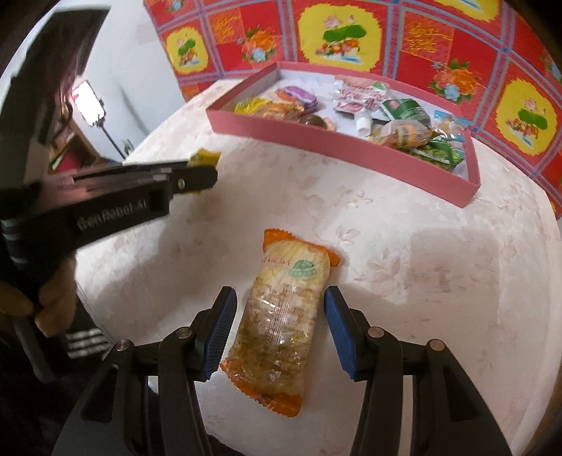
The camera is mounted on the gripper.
[request] From where this photo was taken, how far away is the surface at (116, 294), in centimetres?
[reply] approximately 14.2cm
[request] Identify whichever of the surface at (249, 327) and the surface at (387, 150) lies farther from the camera.
[reply] the surface at (387, 150)
[request] Please report the distance between the lens and the surface at (381, 201). (Unit: centimetres)
[reply] approximately 15.5cm
[request] What's the depth of the surface at (224, 406) in this frame, in centimetres?
[reply] approximately 10.1cm
[request] Tell me: the surface at (331, 116) or the surface at (212, 222), which is nearer the camera?
[reply] the surface at (212, 222)
